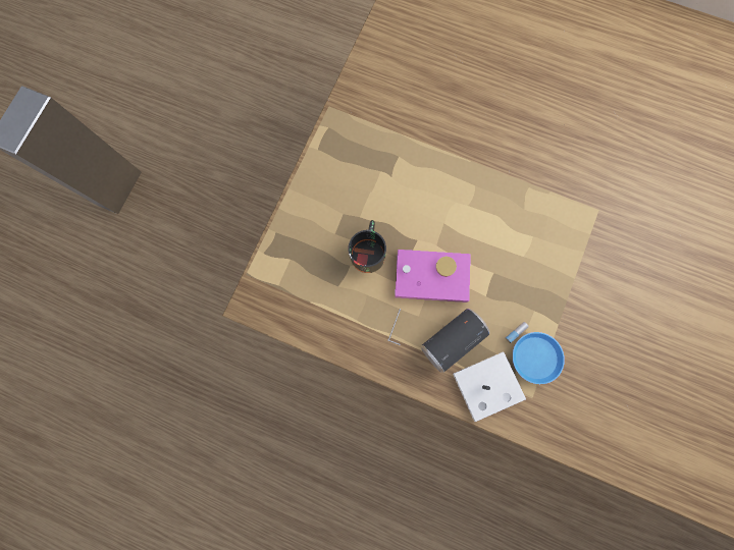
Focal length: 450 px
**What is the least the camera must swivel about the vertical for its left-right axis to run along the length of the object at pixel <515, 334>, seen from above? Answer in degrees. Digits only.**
40

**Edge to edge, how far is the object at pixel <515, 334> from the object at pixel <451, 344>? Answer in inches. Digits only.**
1.7

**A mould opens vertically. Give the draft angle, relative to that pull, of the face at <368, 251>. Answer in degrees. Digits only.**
90

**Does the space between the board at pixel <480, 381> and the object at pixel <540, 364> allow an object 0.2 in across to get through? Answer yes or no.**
yes

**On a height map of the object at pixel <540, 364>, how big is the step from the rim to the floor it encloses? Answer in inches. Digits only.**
0.5

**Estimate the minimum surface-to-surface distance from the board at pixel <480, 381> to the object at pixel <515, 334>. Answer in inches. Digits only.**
0.9

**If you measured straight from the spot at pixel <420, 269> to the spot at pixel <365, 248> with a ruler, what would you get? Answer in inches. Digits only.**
4.9

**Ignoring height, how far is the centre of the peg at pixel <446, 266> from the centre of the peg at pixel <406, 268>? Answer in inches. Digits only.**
3.1

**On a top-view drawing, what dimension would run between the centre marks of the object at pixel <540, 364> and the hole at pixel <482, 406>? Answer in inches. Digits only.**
5.7

